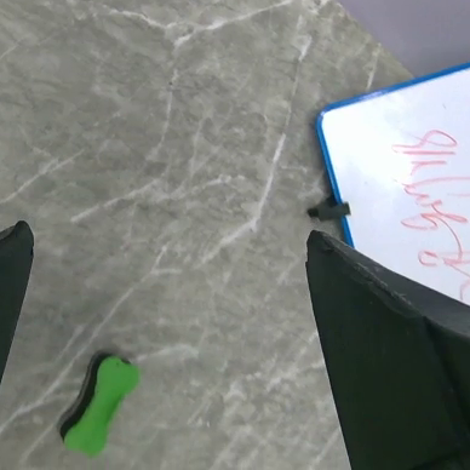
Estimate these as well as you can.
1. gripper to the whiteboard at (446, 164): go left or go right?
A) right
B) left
A) right
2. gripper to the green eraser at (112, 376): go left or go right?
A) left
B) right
A) left
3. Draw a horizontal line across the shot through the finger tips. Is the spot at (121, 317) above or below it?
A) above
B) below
B) below
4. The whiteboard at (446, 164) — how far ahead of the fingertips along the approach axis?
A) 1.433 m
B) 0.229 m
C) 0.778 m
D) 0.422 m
B) 0.229 m
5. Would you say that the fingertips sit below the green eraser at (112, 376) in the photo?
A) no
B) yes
A) no
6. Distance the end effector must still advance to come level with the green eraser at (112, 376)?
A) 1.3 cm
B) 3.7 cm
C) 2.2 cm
B) 3.7 cm
